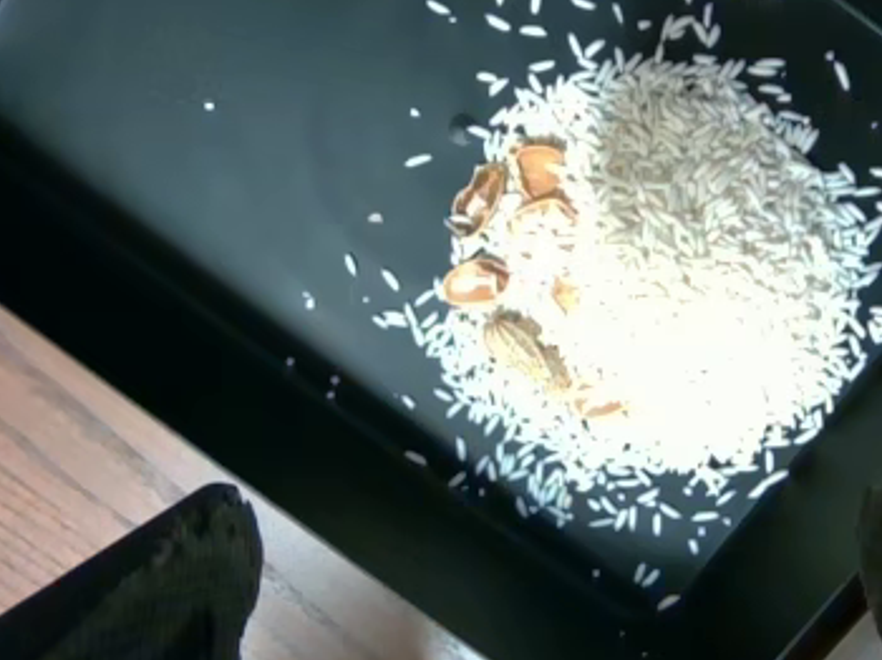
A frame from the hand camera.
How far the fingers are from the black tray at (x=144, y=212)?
0.176 m.
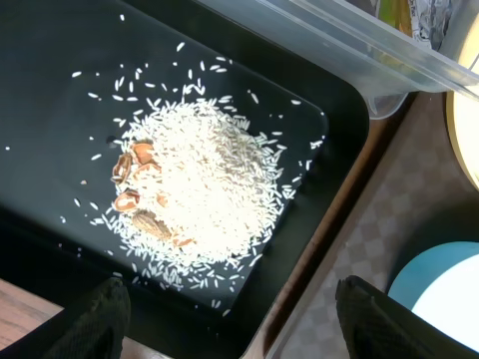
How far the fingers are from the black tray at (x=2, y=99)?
0.205 m.
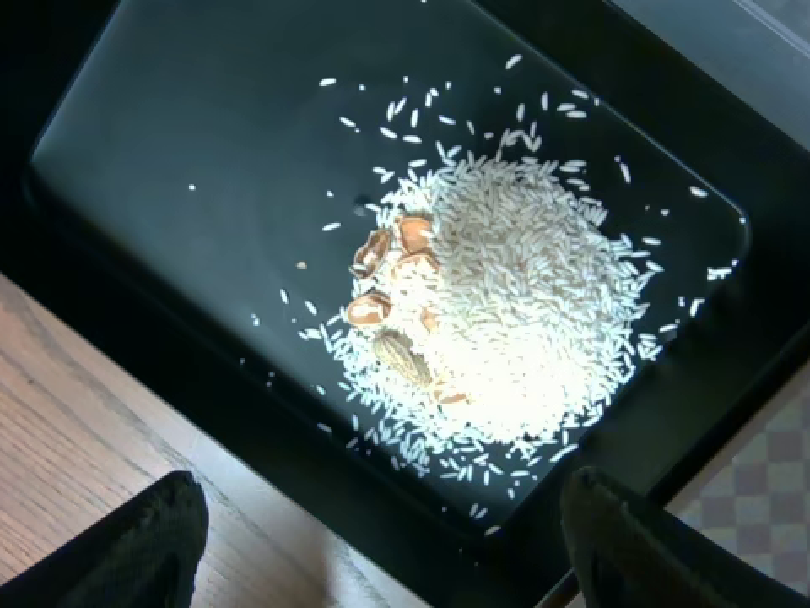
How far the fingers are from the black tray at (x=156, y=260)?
0.168 m.
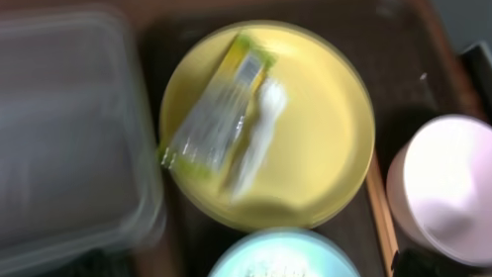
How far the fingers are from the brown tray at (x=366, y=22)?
0.328 m.
